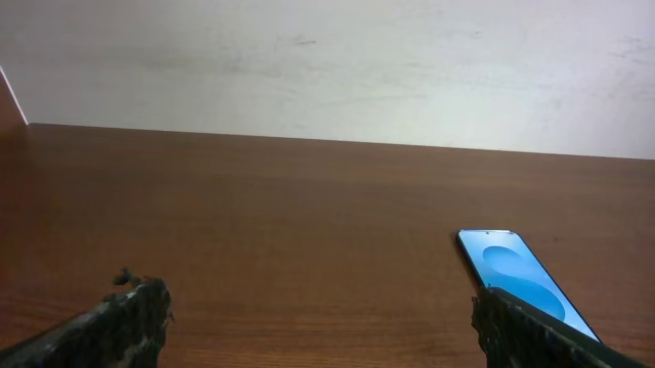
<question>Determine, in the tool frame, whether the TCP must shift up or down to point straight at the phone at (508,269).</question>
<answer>down</answer>
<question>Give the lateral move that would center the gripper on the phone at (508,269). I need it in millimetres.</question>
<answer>right: 188 mm</answer>
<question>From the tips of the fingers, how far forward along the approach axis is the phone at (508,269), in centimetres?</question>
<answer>20.1 cm</answer>
